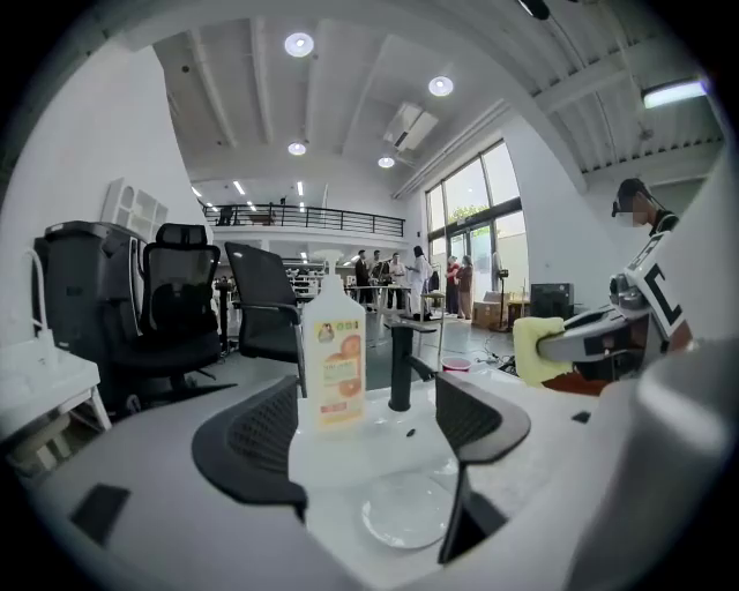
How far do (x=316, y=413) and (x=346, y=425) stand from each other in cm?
6.0

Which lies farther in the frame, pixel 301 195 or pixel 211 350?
pixel 301 195

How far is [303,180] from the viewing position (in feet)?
17.360

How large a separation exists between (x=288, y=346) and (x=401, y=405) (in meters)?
0.602

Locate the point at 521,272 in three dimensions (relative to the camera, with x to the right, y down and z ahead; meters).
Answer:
(3.270, -0.406, 2.974)

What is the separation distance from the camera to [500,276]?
108.46 inches

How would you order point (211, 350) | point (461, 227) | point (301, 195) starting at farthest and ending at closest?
point (301, 195)
point (461, 227)
point (211, 350)

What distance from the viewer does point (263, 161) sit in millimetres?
4552

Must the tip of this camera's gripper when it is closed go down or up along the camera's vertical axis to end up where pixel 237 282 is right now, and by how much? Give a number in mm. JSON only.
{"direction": "up", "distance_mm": 102}

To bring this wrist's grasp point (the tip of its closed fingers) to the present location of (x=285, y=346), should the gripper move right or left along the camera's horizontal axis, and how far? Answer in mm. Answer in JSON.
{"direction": "left", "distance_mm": 373}

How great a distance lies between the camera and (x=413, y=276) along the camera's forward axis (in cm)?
403.6

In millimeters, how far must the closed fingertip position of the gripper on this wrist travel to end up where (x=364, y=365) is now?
176

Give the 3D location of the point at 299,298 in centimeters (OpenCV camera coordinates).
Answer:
(-48.2, 4.5, 120.5)

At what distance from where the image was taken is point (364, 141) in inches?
184.98

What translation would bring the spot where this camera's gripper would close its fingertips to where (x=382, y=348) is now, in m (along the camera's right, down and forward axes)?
(0.186, 0.628, 1.946)

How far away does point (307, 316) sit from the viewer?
0.780 ft

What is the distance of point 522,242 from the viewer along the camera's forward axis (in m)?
2.913

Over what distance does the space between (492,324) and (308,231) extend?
570.2 cm

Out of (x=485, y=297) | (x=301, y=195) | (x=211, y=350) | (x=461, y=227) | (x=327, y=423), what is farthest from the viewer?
(x=301, y=195)

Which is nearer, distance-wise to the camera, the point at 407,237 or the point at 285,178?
the point at 285,178

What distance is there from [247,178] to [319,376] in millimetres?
7052

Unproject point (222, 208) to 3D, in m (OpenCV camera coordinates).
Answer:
(-4.966, -2.888, 4.636)

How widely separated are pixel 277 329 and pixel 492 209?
4918 millimetres

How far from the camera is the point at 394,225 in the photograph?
681.3 centimetres

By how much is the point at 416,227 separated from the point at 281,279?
6023 mm

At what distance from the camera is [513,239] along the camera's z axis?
312.9 centimetres

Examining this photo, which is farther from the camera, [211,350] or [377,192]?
[377,192]
